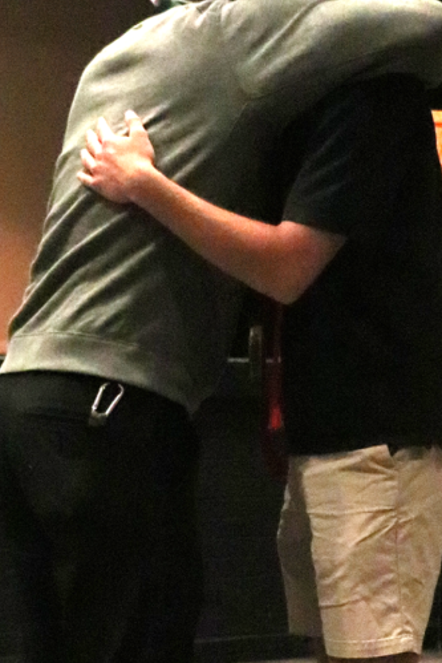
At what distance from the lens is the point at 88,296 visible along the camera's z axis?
1437mm

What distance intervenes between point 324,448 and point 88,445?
0.23 metres

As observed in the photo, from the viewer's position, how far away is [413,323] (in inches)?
55.3

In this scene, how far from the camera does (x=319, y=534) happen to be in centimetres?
139

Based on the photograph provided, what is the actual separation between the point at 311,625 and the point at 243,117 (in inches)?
21.1

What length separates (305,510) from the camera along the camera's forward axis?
144 cm

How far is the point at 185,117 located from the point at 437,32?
0.26 m

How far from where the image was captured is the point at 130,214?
4.71 feet

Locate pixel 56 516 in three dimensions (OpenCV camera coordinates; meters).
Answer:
(-0.16, 0.18, 1.40)

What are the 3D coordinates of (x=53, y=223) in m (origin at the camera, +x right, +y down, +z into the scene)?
(-0.18, -0.11, 1.49)

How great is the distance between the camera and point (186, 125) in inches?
56.3

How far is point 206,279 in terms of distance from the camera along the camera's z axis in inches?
57.7

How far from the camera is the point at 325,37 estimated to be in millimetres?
1356

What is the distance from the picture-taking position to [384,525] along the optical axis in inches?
53.9

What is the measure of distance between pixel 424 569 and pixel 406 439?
13cm

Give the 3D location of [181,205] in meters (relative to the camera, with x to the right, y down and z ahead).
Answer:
(-0.04, -0.12, 1.37)

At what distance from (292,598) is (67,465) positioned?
298 millimetres

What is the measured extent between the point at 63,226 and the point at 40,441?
23cm
